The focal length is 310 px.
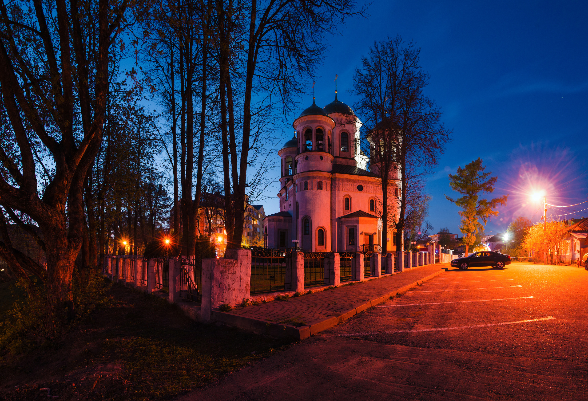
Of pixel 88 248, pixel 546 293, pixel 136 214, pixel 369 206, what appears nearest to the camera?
pixel 546 293

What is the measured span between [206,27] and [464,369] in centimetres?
770

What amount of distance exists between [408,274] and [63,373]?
16.3 m

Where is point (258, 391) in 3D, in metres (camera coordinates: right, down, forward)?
(-0.38, 2.07, 3.35)

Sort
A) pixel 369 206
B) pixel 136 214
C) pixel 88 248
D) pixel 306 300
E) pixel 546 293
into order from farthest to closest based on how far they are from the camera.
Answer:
pixel 369 206 → pixel 136 214 → pixel 88 248 → pixel 546 293 → pixel 306 300

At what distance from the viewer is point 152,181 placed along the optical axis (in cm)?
2525

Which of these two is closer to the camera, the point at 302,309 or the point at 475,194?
the point at 302,309

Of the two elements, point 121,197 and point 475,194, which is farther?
point 475,194

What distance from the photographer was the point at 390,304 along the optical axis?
27.9 ft

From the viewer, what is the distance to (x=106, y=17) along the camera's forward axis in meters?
6.89

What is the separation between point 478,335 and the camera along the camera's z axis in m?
5.29

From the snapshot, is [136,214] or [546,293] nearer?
[546,293]

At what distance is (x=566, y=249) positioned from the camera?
42.2 metres

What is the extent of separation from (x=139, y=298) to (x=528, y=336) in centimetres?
1085

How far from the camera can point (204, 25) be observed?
6.77 meters

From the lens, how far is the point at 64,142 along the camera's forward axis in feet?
22.1

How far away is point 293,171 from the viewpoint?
4388 centimetres

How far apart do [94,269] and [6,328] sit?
547 centimetres

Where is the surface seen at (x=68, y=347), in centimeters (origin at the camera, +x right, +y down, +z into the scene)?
(-440, 287, 606)

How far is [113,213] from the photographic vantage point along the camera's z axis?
12.4 m

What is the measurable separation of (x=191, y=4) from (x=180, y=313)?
757cm

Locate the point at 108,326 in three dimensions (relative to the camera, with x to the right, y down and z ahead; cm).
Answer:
(-428, 292, 717)

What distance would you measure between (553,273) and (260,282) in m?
19.2
